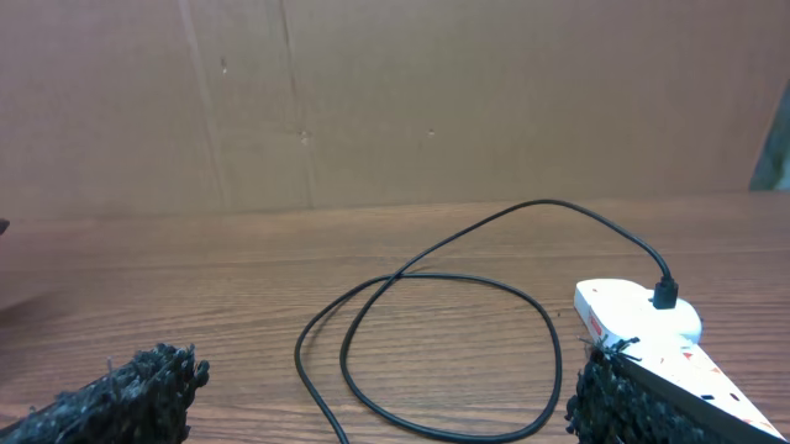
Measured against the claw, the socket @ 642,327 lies right.
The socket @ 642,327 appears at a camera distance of 282 mm.
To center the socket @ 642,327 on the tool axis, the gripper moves 177 mm to the right and 115 mm down.
